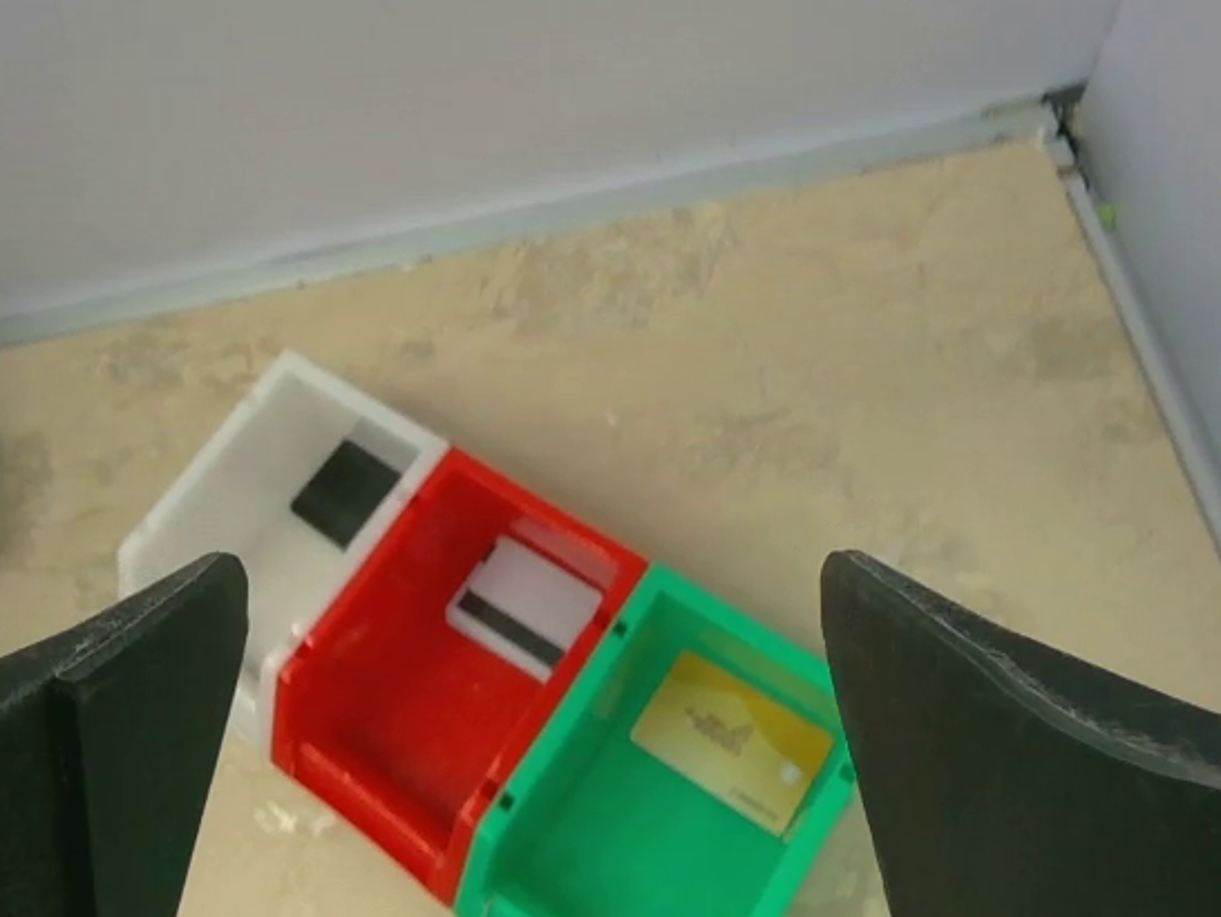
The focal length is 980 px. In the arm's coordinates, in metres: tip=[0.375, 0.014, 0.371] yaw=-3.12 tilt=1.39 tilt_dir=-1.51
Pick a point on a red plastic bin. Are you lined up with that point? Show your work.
Red plastic bin: pixel (408, 712)
Spot straight below the gripper: (698, 846)
Error right in the picture ~ -0.147 m
Error up in the picture ~ 0.070 m
Picture right, in the arm's axes = (cos(yaw), sin(yaw)) = (cos(-3.12), sin(-3.12)) = (-1.000, -0.022)
Picture up, in the arm's axes = (-sin(yaw), cos(yaw)) = (0.022, -1.000)
Move = error right * picture right + error up * picture up = -0.147 * (-1.000, -0.022) + 0.070 * (0.022, -1.000) = (0.149, -0.067) m
Goal = tip + move = (0.375, 0.014) + (0.149, -0.067) = (0.524, -0.053) m
Length of the move = sqrt(0.149**2 + (-0.067)**2) = 0.163 m
Lined up (within 0.02 m)? 0.163 >= 0.02, so no
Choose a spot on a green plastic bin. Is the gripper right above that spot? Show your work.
Green plastic bin: pixel (631, 884)
Spot straight below the gripper: (698, 846)
Error right in the picture ~ -0.032 m
Error up in the picture ~ -0.016 m
Picture right, in the arm's axes = (cos(yaw), sin(yaw)) = (cos(-3.12), sin(-3.12)) = (-1.000, -0.022)
Picture up, in the arm's axes = (-sin(yaw), cos(yaw)) = (0.022, -1.000)
Move = error right * picture right + error up * picture up = -0.032 * (-1.000, -0.022) + (-0.016) * (0.022, -1.000) = (0.032, 0.017) m
Goal = tip + move = (0.375, 0.014) + (0.032, 0.017) = (0.407, 0.031) m
Length of the move = sqrt(0.032**2 + 0.017**2) = 0.036 m
Lined up (within 0.02 m)? 0.036 >= 0.02, so no
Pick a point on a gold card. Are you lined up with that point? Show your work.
Gold card: pixel (716, 728)
Spot straight below the gripper: (698, 846)
Error right in the picture ~ 0.013 m
Error up in the picture ~ 0.055 m
Picture right, in the arm's axes = (cos(yaw), sin(yaw)) = (cos(-3.12), sin(-3.12)) = (-1.000, -0.022)
Picture up, in the arm's axes = (-sin(yaw), cos(yaw)) = (0.022, -1.000)
Move = error right * picture right + error up * picture up = 0.013 * (-1.000, -0.022) + 0.055 * (0.022, -1.000) = (-0.012, -0.055) m
Goal = tip + move = (0.375, 0.014) + (-0.012, -0.055) = (0.363, -0.041) m
Length of the move = sqrt((-0.012)**2 + (-0.055)**2) = 0.056 m
Lined up (within 0.02 m)? 0.056 >= 0.02, so no
